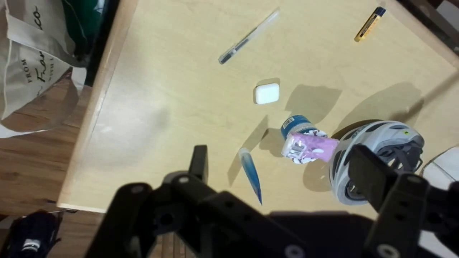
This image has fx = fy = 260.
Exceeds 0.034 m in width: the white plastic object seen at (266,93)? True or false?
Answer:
true
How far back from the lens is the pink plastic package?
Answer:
0.544 m
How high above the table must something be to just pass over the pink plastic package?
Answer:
0.125 m
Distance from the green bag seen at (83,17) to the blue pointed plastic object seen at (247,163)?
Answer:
0.484 m
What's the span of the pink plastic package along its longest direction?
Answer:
0.103 m
